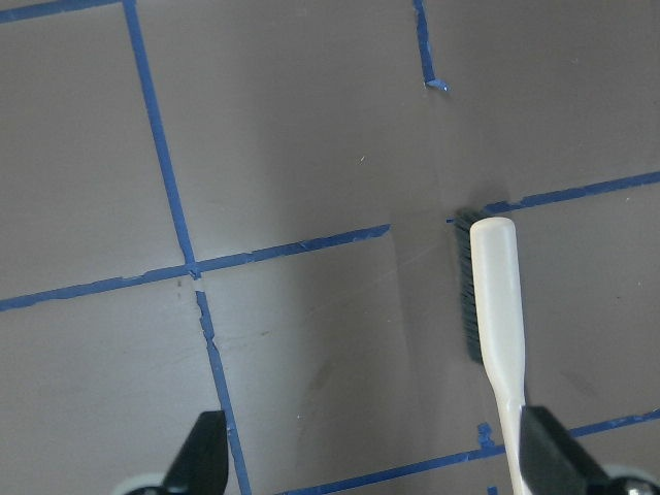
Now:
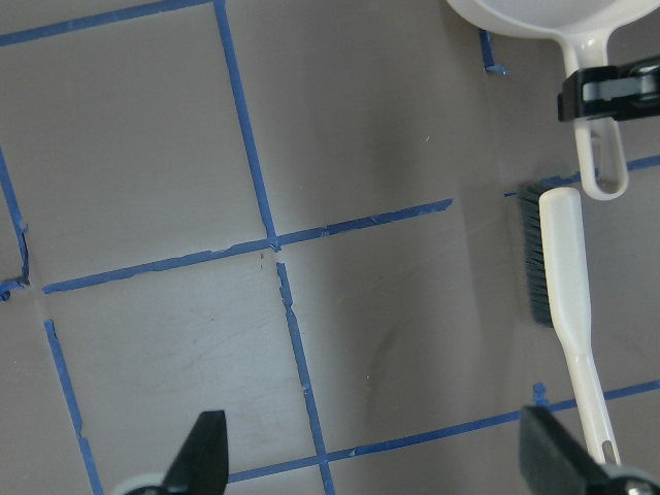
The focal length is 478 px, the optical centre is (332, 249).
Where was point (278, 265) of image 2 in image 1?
[198, 294]
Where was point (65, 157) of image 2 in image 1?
out of view
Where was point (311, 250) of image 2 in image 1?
[235, 277]
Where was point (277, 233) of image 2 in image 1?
[197, 259]
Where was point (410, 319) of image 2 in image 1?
[344, 353]
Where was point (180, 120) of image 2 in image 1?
[87, 132]
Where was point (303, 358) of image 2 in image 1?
[226, 395]
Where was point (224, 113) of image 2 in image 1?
[136, 126]
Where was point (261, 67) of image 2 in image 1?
[178, 76]
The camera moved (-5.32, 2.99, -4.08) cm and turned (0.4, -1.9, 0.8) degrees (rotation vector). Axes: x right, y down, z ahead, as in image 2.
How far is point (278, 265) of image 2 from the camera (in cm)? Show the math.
Match in image 1: (198, 294)
Lens distortion: small
With the camera's turn undone = (198, 294) rotated by (-0.4, 1.9, -0.8) degrees = (216, 299)
Disparity in x = 216 - 278 = -62 px
Pixels from centre = 216 - 332 = -116 px
Depth = (focal length * move right - pixels from centre * move ahead) / disparity = (478 * (-5.32) - (-116) * (-4.08)) / (-62) = (-2542.96 - 473.28) / (-62) = -3016.24 / (-62) = 48.6 cm
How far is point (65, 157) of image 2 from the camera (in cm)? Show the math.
Match in image 1: out of view, so can't triangulate
Depth by eye: about 46.2 cm
